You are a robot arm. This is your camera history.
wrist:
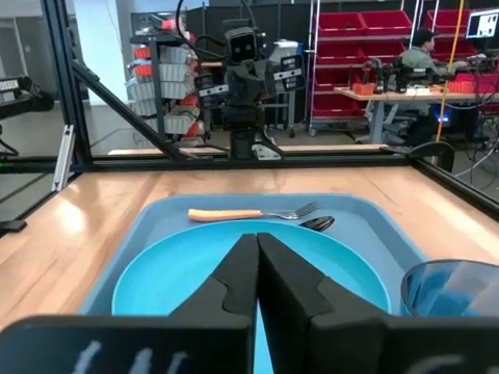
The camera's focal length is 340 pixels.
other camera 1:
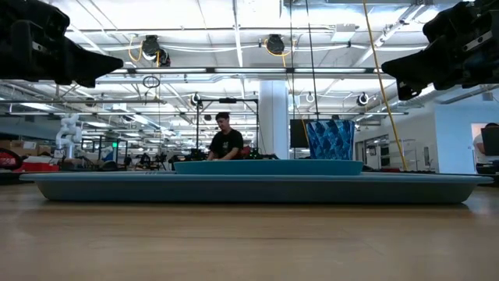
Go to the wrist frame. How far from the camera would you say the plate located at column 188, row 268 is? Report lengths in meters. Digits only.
0.38

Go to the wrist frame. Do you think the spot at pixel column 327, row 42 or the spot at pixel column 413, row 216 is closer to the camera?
spot at pixel column 413, row 216

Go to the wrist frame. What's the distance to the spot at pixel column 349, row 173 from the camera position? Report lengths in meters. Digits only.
0.72

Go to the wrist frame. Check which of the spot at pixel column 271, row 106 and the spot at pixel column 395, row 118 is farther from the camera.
spot at pixel column 271, row 106

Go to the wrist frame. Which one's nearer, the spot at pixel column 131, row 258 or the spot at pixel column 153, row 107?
spot at pixel column 131, row 258

